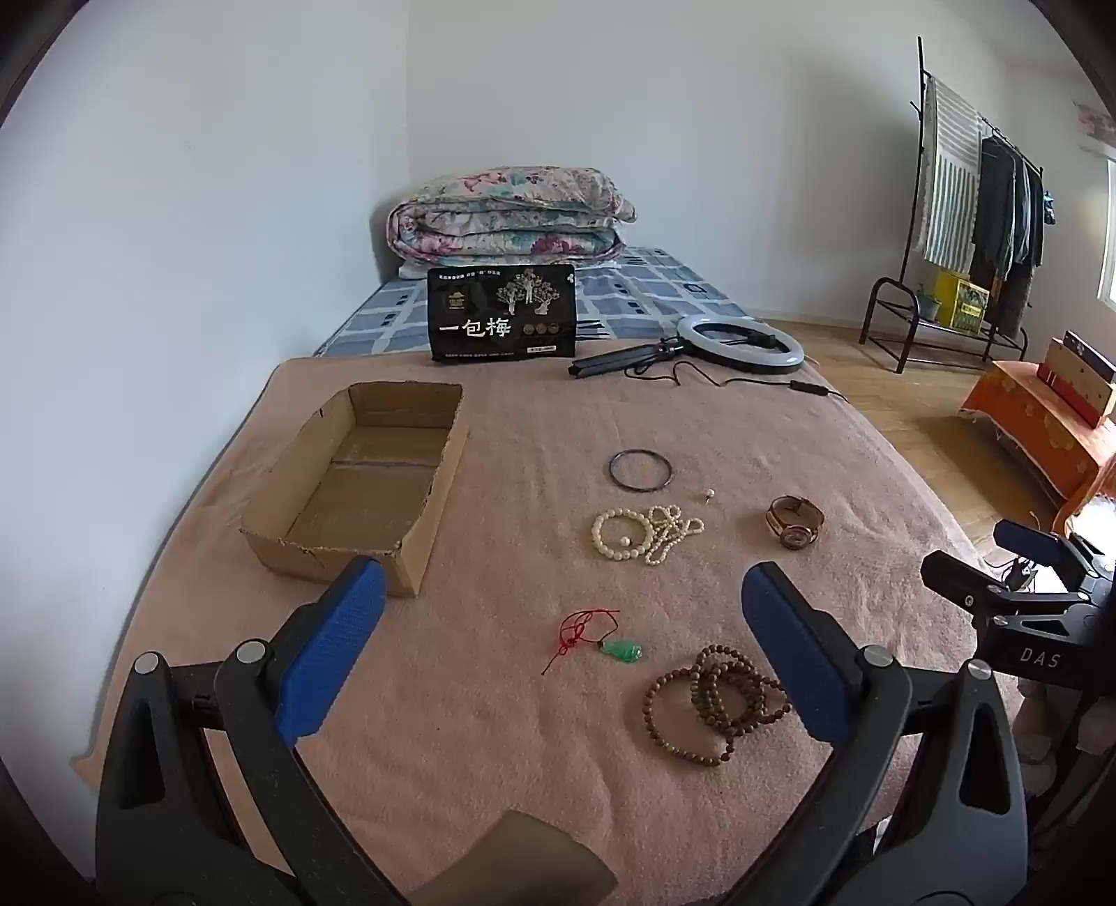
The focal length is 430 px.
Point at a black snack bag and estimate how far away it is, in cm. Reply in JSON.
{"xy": [486, 313], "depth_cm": 64.8}
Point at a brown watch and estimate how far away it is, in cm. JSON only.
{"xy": [796, 520], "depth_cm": 39.5}
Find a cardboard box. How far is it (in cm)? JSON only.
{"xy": [366, 476], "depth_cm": 44.3}
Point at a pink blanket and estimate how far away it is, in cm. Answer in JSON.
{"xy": [447, 731], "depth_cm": 23.7}
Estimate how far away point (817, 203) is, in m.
1.555
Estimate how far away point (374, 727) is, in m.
0.232
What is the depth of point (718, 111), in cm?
132.7
